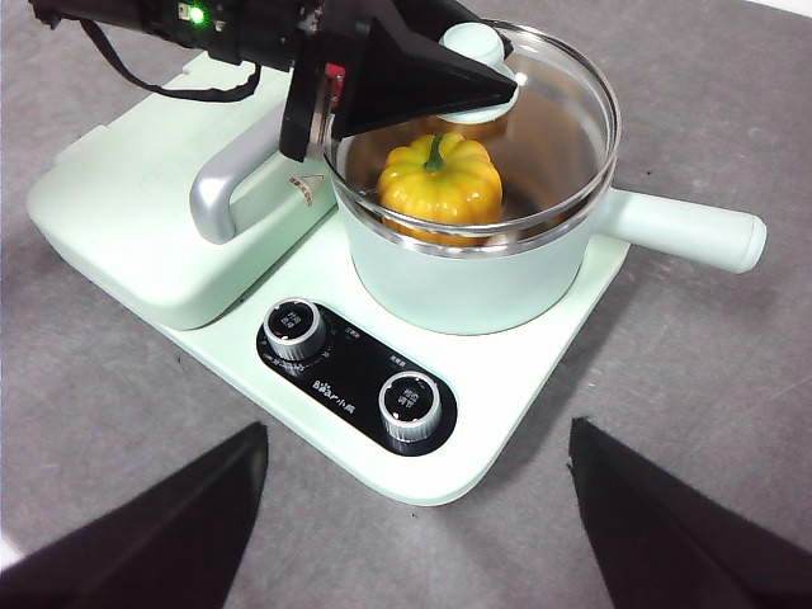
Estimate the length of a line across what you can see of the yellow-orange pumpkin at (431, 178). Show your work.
True span: about 7.4 cm
Edge pixels: (379, 178), (499, 178)
Apparent span = 499 - 379 = 120 px
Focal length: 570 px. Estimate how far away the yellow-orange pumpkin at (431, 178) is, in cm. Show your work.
Distance = focal length * true span / apparent span = 570 * 7.4 / 120 = 35.1 cm
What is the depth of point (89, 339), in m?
0.423
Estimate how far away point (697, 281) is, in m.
0.425
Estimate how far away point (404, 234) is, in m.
0.280
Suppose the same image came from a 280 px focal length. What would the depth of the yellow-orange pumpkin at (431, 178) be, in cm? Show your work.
Distance = focal length * true span / apparent span = 280 * 7.4 / 120 = 17.3 cm
